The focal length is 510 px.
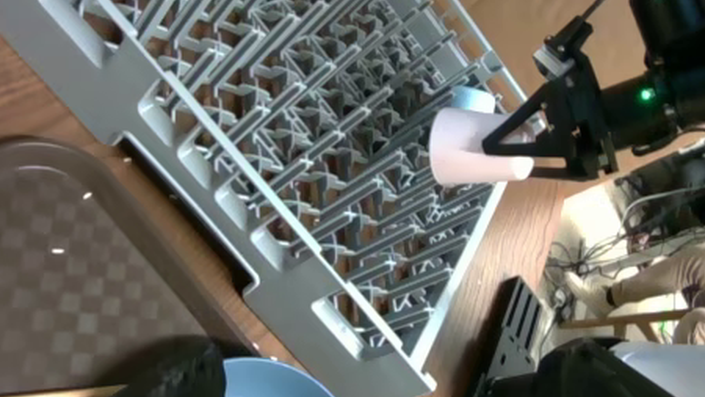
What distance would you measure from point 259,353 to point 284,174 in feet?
0.471

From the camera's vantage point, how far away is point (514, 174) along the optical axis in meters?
0.466

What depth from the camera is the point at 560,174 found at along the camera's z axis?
461 millimetres

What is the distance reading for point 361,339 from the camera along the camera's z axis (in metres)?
0.407

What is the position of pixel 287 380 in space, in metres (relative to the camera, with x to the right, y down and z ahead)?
(-0.046, 0.130, 0.373)

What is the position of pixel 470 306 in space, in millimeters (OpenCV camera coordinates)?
(146, 133, 618)

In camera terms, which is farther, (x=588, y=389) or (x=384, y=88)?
(x=384, y=88)

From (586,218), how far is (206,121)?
2.819 metres

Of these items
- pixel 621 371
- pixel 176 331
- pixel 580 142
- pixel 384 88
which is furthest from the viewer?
pixel 384 88

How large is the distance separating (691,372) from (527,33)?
0.623 metres

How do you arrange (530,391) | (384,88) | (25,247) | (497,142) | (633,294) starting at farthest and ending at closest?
(633,294), (384,88), (530,391), (497,142), (25,247)

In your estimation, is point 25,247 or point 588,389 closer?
point 588,389

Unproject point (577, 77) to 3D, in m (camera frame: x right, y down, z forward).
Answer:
(0.185, -0.099, 0.401)

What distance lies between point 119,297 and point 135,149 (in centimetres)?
11.0

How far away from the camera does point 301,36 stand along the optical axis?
0.576 metres

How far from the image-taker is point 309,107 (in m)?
0.535

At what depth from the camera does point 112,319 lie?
353 millimetres

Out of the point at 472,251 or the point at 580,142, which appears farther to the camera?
the point at 472,251

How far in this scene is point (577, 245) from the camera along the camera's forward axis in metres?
2.594

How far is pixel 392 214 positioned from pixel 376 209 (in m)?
0.029

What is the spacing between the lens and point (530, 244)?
2.554 ft

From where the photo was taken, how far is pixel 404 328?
1.682 ft

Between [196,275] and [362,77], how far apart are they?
325 millimetres
